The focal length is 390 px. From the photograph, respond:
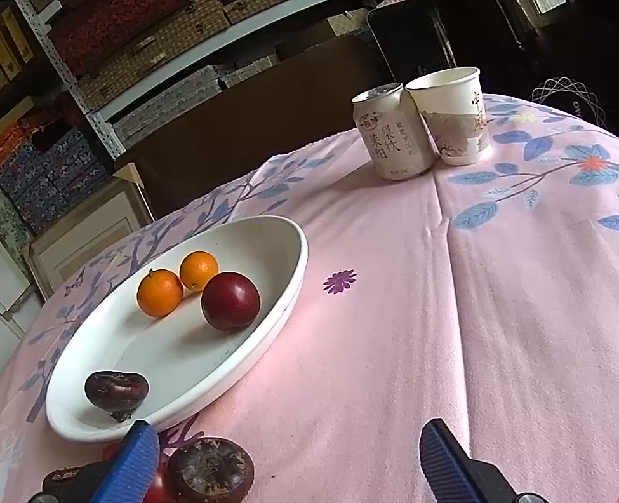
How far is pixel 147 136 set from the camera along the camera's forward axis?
1.20 m

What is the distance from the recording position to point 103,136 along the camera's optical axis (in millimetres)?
1195

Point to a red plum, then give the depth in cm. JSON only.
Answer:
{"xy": [229, 300], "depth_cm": 25.3}

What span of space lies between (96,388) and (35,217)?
1.57m

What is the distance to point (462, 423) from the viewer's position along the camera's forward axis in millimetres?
149

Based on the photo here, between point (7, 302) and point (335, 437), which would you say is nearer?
point (335, 437)

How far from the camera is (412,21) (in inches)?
35.82

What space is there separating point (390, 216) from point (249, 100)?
946 mm

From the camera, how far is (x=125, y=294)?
0.39 meters

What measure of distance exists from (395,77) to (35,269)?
147.8 centimetres

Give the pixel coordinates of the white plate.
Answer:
(281,295)

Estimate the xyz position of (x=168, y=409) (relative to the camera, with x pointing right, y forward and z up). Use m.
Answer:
(-0.074, 0.183, -0.081)

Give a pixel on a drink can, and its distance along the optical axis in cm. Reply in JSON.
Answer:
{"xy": [386, 133], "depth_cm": 36.0}

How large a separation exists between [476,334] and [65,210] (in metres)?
1.62

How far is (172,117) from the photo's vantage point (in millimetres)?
1204

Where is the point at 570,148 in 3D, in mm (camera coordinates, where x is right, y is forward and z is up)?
(225, 278, 100)

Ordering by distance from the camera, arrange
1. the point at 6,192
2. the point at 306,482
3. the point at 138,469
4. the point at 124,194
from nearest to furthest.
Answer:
the point at 138,469 → the point at 306,482 → the point at 124,194 → the point at 6,192

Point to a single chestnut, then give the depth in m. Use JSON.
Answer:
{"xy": [116, 389], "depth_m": 0.227}

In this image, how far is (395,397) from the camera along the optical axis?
178 mm

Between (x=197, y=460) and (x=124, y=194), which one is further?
(x=124, y=194)

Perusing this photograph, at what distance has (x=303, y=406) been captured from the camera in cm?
20.0

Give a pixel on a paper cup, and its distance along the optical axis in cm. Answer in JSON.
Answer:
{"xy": [452, 117], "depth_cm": 32.5}
